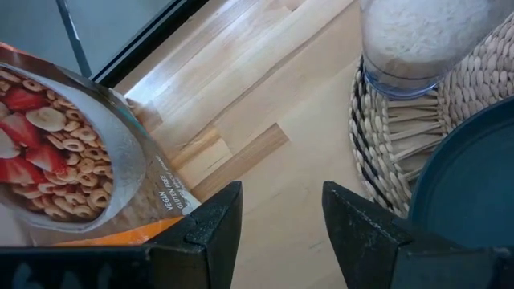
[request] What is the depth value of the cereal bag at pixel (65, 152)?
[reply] 7.3 inches
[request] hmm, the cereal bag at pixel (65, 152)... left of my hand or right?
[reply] left
